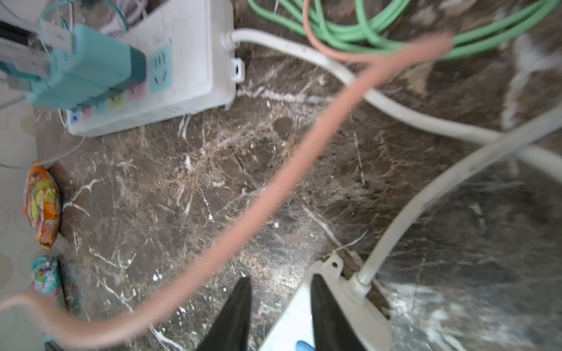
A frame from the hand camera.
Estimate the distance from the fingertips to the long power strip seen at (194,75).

6 inches

